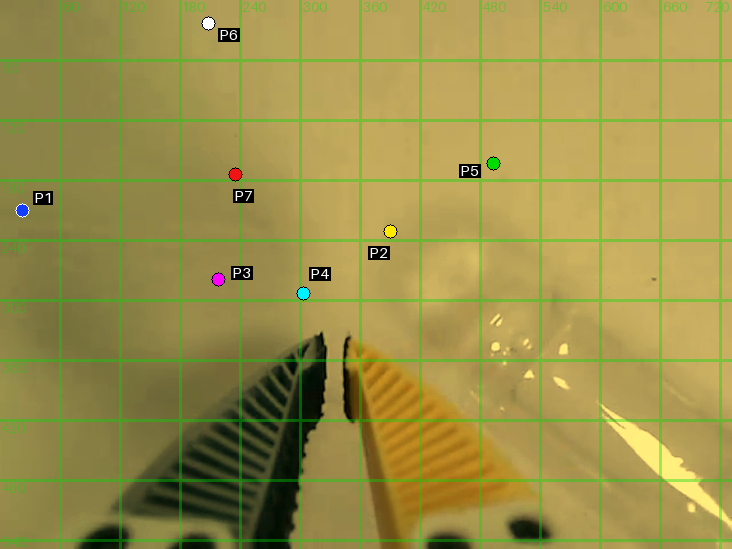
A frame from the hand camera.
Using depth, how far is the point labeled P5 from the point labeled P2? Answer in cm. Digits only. 3.3
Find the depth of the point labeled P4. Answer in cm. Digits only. 15.3
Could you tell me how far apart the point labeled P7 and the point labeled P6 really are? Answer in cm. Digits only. 4.0
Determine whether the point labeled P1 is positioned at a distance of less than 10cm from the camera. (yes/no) No
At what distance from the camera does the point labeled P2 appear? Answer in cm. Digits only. 14.5
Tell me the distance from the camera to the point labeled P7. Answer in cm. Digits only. 14.8
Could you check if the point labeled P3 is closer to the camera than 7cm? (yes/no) No
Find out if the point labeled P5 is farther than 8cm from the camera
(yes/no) Yes
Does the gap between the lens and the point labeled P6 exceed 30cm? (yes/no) No
